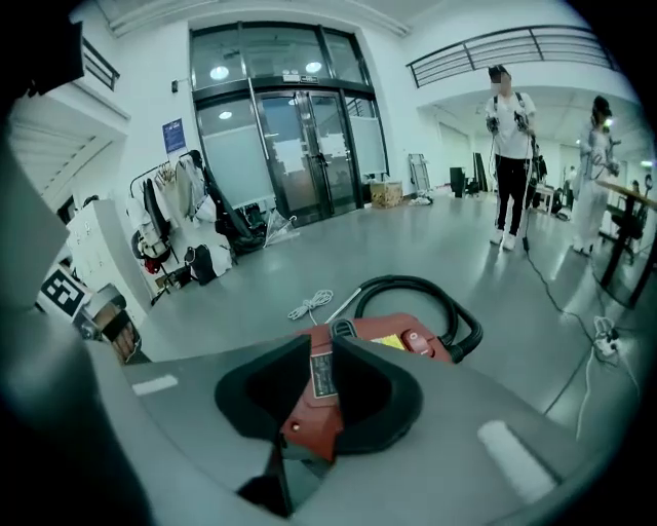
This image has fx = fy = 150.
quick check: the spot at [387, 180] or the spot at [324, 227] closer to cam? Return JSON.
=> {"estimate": "spot at [324, 227]"}
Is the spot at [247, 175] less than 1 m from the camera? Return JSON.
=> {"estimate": false}
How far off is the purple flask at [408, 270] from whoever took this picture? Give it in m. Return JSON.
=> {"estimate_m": null}
